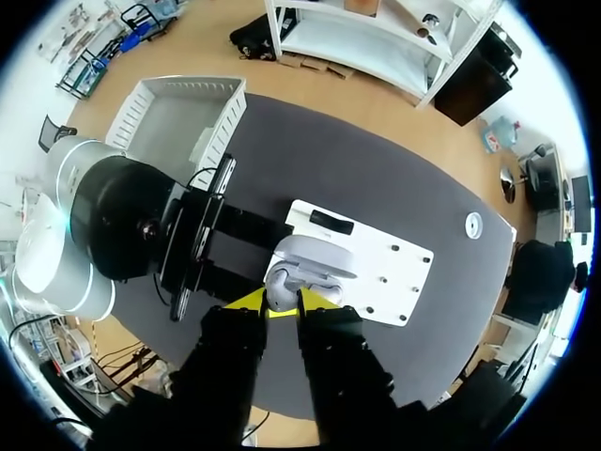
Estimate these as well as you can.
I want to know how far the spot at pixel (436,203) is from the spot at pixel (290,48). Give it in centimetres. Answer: 142.1 cm.
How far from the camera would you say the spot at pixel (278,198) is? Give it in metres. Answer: 0.339 m.
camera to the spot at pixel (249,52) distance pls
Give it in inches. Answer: 43.2 in.
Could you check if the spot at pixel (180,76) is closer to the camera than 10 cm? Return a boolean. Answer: False
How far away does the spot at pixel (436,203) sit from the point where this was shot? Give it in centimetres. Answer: 32.2 cm.
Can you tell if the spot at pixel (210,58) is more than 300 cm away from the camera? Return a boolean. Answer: False
